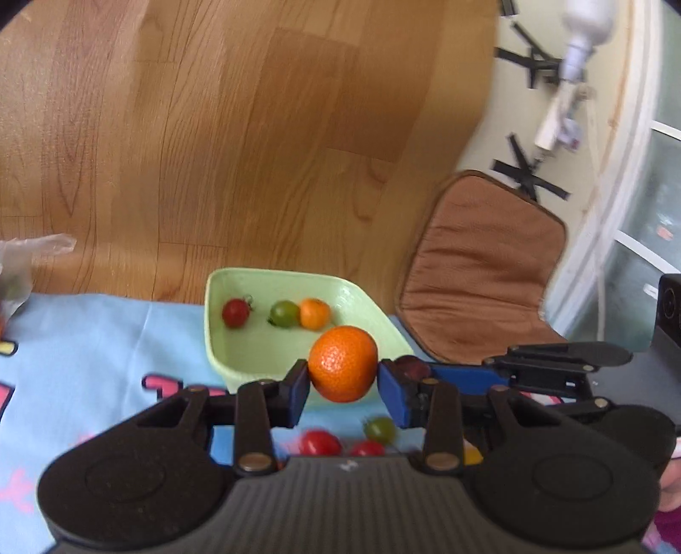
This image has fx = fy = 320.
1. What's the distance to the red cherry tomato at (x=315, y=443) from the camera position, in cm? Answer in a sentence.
The red cherry tomato at (x=315, y=443) lies at roughly 19.7 cm from the camera.
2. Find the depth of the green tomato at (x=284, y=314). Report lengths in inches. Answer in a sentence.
The z-distance from the camera to the green tomato at (x=284, y=314) is 13.0 in.
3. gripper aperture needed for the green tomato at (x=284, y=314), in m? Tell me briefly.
In reality, the green tomato at (x=284, y=314) is 0.031 m wide.
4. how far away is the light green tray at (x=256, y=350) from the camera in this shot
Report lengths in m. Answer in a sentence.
The light green tray at (x=256, y=350) sits 0.298 m from the camera.
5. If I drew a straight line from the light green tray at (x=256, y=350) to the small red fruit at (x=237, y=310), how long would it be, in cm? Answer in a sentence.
The actual distance between the light green tray at (x=256, y=350) and the small red fruit at (x=237, y=310) is close to 4.5 cm.
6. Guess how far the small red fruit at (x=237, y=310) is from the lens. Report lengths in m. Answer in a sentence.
The small red fruit at (x=237, y=310) is at a depth of 0.305 m.
